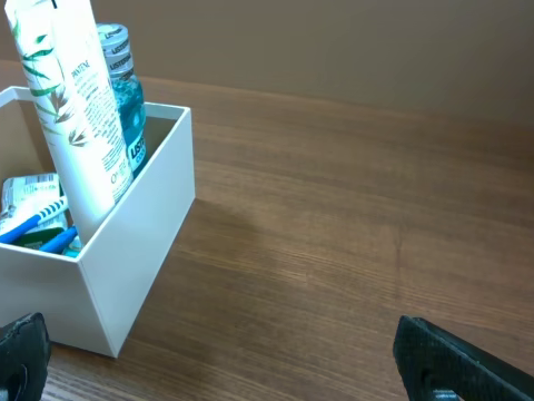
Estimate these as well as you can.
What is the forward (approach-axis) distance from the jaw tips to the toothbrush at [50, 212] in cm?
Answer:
The toothbrush at [50, 212]: 20.9cm.
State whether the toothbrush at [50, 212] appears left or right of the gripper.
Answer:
Left for the toothbrush at [50, 212].
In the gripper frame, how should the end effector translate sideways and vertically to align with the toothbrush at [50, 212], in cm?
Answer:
You'd move 16.0cm to the left and 7.0cm down.
